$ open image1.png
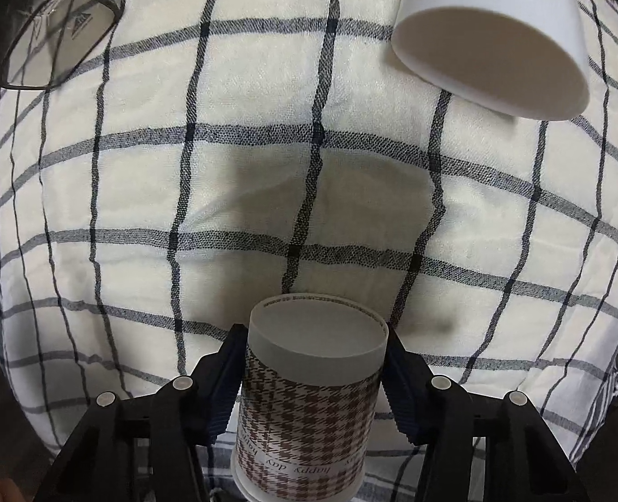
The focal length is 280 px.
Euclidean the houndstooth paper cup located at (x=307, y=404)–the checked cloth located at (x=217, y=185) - 93 mm
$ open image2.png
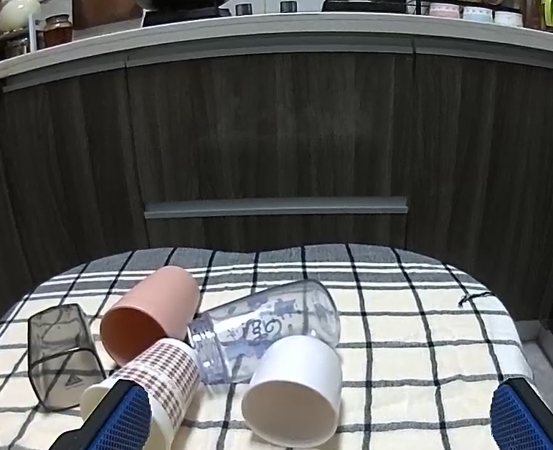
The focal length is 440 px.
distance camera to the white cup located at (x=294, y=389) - 277 mm
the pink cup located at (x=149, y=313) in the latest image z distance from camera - 361 mm
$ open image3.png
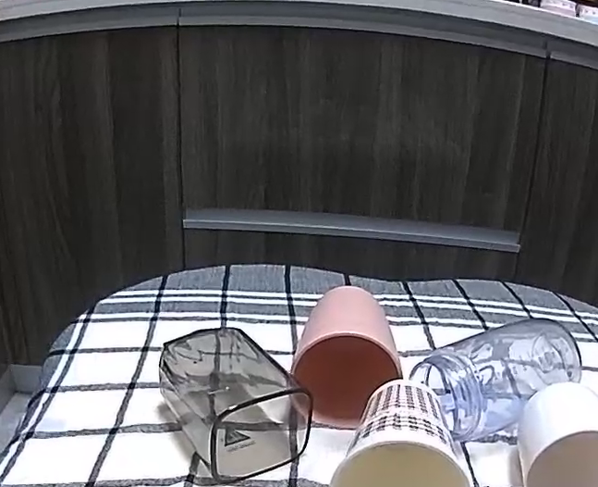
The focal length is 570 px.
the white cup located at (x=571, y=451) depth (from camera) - 285 mm
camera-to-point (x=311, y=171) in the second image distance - 938 mm
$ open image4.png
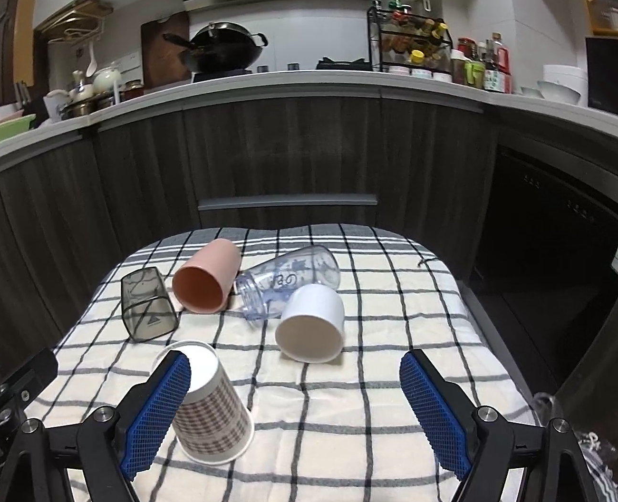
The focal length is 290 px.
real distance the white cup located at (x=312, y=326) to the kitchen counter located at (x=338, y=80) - 724 mm
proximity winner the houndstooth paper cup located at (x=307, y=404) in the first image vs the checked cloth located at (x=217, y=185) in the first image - The houndstooth paper cup
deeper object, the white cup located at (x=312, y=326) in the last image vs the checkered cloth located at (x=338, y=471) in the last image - The white cup
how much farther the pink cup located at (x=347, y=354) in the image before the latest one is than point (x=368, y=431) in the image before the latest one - 80 mm
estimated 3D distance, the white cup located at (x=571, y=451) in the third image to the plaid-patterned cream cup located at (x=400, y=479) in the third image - 110 mm
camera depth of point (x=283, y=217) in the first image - 116 mm
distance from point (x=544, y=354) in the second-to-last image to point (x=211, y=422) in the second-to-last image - 232 mm
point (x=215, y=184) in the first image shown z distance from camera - 113 mm
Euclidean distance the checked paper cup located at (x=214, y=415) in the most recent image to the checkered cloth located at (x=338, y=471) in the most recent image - 111 mm
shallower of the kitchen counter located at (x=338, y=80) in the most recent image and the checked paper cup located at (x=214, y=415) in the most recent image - The checked paper cup
